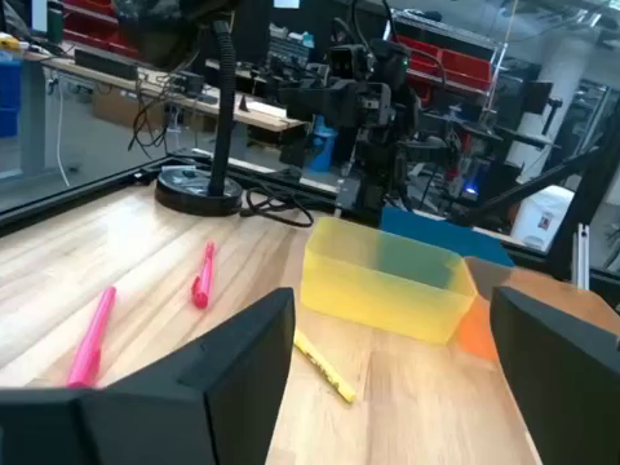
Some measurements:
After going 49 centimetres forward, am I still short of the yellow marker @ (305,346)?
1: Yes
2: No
2

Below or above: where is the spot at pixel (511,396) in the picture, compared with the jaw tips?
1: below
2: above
1

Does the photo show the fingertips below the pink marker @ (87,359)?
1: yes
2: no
2

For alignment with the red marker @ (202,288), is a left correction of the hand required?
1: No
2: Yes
2

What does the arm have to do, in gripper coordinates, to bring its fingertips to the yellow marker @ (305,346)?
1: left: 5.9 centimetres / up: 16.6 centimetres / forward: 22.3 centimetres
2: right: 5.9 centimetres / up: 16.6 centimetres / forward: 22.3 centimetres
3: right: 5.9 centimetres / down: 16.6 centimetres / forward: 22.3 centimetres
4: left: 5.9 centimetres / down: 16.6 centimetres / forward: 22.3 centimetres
4

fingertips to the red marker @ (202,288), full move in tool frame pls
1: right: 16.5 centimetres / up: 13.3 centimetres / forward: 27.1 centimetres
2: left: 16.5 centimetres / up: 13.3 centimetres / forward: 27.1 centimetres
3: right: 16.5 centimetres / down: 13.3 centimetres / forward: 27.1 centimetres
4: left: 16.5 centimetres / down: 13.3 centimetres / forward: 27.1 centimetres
4

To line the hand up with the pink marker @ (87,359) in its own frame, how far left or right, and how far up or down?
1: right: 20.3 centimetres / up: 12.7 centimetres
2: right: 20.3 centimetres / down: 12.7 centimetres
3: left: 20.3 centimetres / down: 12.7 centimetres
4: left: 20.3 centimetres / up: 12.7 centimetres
3

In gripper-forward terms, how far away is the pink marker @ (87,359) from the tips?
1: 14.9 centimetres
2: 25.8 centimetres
1

